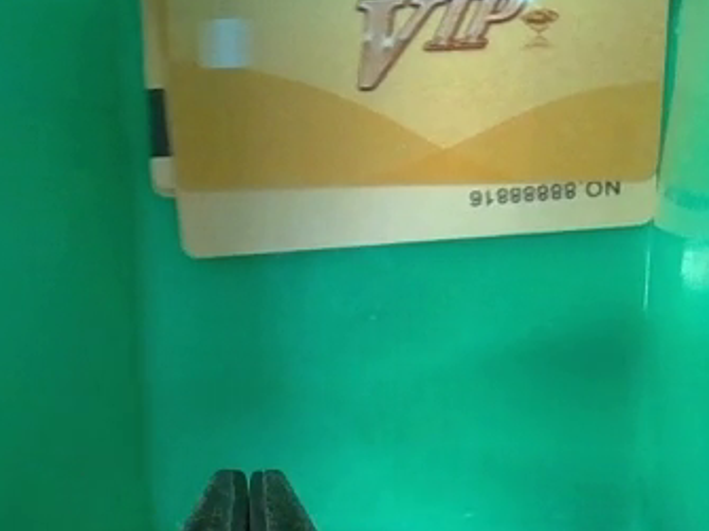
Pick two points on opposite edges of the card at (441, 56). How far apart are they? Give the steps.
True size: about 8.8 cm
Edges: (149, 66), (663, 50)
Size in the image = sqrt((663 - 149)^2 + (66 - 50)^2) = 514 px
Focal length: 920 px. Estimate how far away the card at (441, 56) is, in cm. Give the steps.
Distance from the camera = focal length * true size / size in the image = 920 * 8.8 / 514 = 15.8 cm
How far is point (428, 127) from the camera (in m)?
0.160
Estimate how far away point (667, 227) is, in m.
0.150
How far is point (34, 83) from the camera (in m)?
0.145
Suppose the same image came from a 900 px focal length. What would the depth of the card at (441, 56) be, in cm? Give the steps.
Distance from the camera = focal length * true size / size in the image = 900 * 8.8 / 514 = 15.4 cm
